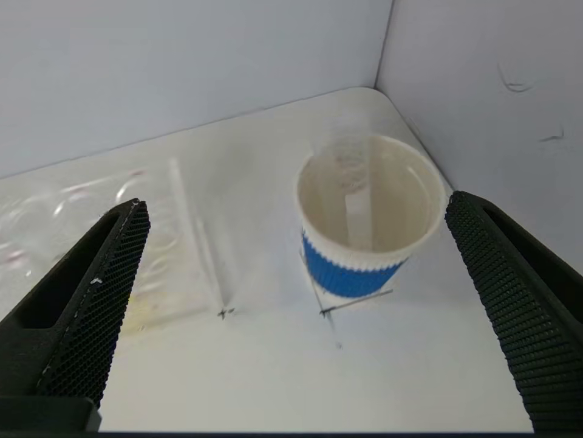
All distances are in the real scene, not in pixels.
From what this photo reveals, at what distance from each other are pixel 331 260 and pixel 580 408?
0.135 meters

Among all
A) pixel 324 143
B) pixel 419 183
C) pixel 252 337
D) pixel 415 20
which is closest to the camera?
pixel 419 183

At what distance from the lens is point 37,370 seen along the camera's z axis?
0.210 ft

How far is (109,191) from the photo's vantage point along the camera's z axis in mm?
320

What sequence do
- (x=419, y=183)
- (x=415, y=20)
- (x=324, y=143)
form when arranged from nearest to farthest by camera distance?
(x=419, y=183)
(x=415, y=20)
(x=324, y=143)

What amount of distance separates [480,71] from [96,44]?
257 mm

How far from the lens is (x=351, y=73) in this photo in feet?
1.217

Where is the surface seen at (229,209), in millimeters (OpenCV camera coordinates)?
(-49, -7, 311)

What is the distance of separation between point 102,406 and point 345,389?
0.149 m

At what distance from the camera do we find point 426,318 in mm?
266

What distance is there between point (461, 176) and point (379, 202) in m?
0.114

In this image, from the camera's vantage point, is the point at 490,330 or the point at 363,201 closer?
the point at 363,201

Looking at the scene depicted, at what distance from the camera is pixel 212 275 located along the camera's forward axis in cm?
27.8

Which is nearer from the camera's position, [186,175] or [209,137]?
[186,175]

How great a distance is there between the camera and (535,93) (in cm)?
22.5

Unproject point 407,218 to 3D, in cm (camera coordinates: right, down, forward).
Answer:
(6.5, 0.0, 22.7)

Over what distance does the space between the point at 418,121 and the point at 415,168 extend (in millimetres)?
140

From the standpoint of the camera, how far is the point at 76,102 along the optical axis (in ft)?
0.971

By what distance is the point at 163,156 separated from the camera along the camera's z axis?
34.0 cm

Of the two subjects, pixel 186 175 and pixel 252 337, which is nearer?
pixel 252 337

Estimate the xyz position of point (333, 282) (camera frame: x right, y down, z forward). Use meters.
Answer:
(0.025, 0.038, 0.240)

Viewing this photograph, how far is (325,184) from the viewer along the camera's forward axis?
0.715 ft

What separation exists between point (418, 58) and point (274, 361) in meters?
0.252
